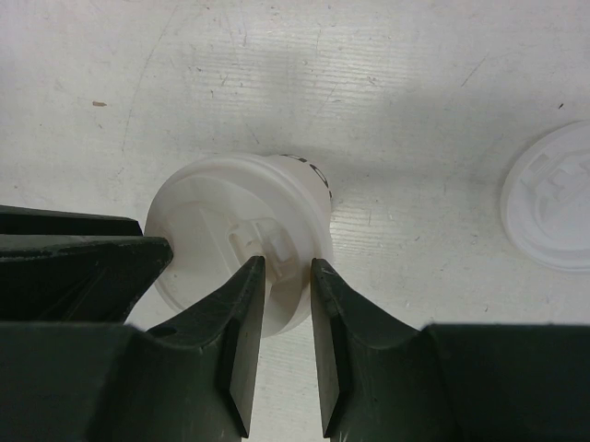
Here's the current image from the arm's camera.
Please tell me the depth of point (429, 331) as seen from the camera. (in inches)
About 1.3 inches
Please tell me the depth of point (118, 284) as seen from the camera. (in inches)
About 5.4 inches
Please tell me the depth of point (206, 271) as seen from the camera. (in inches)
About 6.3 inches
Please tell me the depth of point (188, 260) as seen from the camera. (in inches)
About 6.4 inches
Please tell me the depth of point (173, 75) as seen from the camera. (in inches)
About 10.2 inches
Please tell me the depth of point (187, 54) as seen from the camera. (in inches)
About 10.0 inches
